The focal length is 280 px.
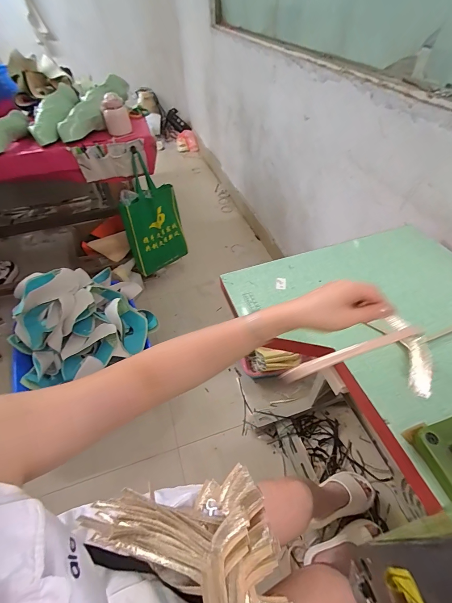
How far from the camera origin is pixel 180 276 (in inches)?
67.21

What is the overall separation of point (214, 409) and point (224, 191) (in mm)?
1823

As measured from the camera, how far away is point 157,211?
1.376m

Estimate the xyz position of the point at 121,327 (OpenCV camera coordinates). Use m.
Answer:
(-0.434, 0.107, 1.183)

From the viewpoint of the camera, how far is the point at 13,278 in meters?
1.755

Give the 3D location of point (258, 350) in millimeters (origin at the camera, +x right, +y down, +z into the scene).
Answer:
(138, 206, 1194)

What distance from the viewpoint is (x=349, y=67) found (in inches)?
36.07

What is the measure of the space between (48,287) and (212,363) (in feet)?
2.853

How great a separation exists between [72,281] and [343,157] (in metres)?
1.063

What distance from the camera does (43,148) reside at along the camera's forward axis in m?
1.117

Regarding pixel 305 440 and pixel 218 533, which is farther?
pixel 305 440

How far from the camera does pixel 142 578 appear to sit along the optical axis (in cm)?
38.5

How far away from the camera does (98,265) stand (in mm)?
1590

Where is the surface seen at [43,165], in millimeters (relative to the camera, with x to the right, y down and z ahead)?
(-726, -543, 1134)

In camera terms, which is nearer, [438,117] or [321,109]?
[438,117]

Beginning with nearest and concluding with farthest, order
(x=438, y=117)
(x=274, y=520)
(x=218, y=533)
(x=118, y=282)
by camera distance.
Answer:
(x=218, y=533), (x=274, y=520), (x=438, y=117), (x=118, y=282)

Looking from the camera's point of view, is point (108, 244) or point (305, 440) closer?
point (305, 440)

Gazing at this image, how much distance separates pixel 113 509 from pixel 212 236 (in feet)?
5.971

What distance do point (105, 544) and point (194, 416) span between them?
806 mm

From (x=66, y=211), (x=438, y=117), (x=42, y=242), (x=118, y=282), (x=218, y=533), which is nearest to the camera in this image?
(x=218, y=533)

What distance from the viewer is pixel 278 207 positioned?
65.20 inches

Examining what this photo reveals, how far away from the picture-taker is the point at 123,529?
417mm

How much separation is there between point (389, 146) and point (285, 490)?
90.2 centimetres
